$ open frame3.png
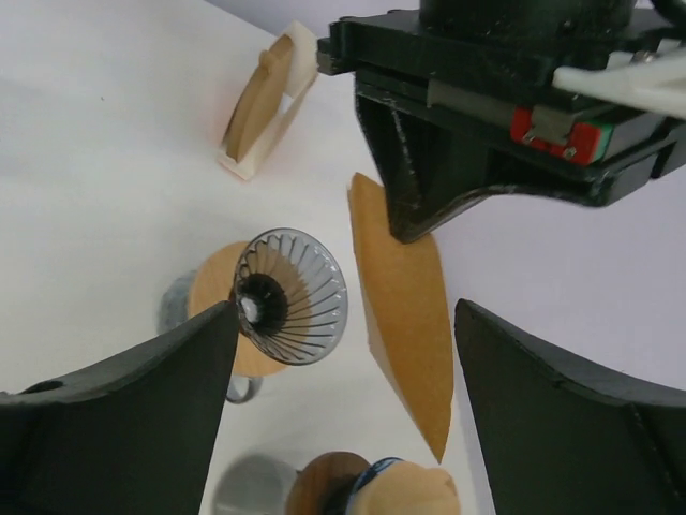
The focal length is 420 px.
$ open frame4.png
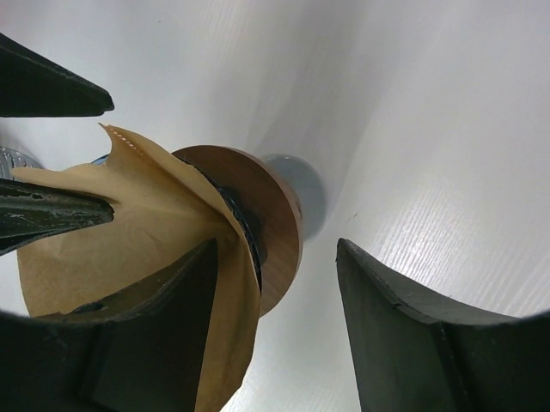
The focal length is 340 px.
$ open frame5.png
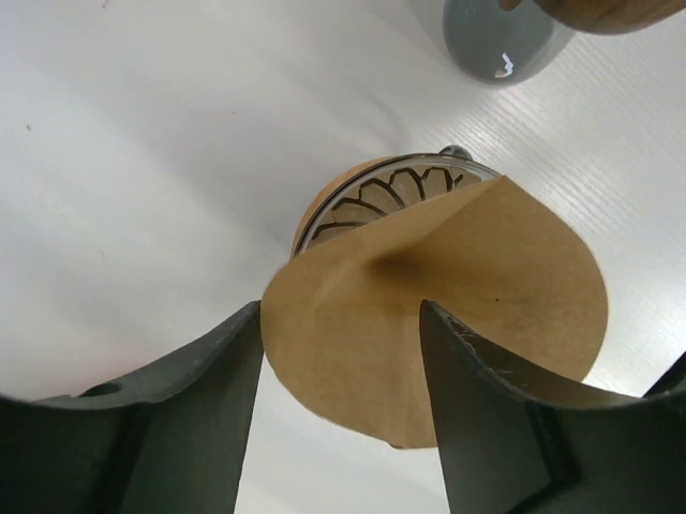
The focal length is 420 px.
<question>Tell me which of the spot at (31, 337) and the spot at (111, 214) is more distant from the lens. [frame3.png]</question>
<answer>spot at (111, 214)</answer>
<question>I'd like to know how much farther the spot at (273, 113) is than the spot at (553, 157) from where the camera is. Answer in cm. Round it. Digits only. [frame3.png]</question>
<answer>41</answer>
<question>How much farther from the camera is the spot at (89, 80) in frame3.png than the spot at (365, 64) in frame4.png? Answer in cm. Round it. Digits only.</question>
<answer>15</answer>
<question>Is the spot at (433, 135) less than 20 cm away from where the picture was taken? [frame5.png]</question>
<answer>no</answer>
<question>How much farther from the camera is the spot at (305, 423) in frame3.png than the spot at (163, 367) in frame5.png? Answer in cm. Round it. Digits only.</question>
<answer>40</answer>
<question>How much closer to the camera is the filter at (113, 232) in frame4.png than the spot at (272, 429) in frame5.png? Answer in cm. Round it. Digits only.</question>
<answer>22</answer>
